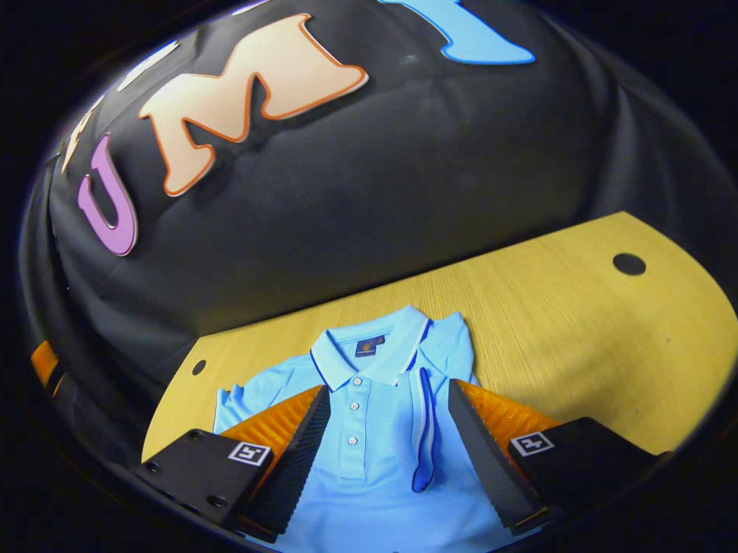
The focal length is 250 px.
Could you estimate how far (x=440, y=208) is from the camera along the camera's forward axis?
1.040 feet

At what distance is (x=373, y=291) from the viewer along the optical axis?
0.401 m

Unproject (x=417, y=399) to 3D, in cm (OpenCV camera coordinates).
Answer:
(4.2, 12.7, 19.4)

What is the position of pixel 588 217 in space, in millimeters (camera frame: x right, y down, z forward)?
(420, -135, 317)

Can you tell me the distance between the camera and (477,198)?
306mm

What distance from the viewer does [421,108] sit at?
0.233m

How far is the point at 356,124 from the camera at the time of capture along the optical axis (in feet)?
0.816

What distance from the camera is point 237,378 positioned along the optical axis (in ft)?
1.080

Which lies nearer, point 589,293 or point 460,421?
point 460,421

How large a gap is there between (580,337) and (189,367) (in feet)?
2.276

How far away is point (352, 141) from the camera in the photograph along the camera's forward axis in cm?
26.2

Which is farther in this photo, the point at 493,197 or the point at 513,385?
the point at 493,197

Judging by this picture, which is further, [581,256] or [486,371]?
[581,256]

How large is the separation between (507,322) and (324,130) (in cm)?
34.0

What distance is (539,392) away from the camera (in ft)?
0.510

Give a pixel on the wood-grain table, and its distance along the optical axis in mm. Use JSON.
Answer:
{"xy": [570, 322], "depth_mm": 194}

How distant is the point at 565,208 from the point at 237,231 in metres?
0.540

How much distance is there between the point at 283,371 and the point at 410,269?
0.262 m
